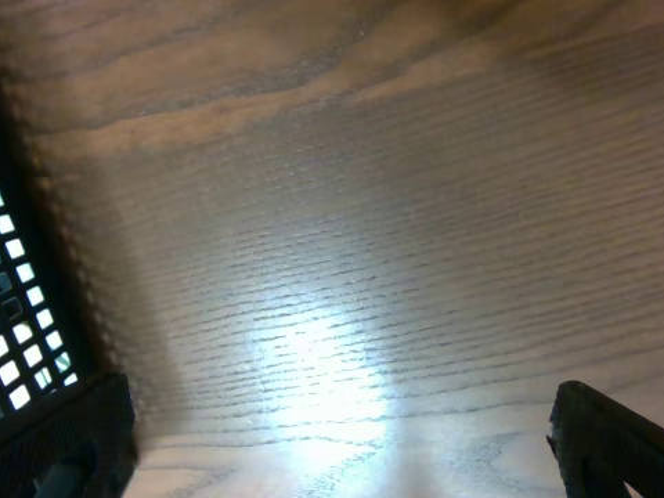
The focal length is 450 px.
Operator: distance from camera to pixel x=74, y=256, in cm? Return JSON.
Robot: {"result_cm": 23.9}
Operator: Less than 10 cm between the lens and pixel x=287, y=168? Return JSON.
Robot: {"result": false}
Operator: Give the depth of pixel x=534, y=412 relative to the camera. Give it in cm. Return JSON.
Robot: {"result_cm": 22.8}
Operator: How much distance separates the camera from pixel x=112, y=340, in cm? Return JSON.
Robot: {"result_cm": 25.0}
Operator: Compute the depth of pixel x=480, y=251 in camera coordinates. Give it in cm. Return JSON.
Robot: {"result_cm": 21.0}
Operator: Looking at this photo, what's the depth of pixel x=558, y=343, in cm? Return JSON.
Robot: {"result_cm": 21.7}
